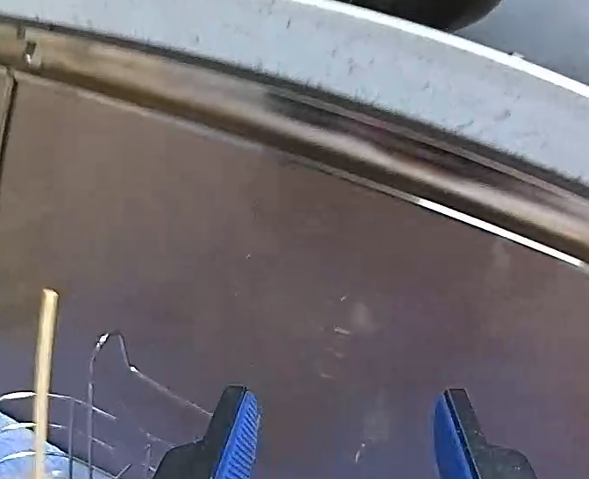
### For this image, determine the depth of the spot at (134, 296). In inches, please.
12.7 in

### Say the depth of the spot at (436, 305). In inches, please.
10.5 in

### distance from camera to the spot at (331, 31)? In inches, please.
9.8 in

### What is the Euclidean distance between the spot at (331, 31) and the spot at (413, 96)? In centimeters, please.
5.1 cm

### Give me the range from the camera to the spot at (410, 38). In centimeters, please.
23.9 cm

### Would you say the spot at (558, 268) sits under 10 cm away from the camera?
no

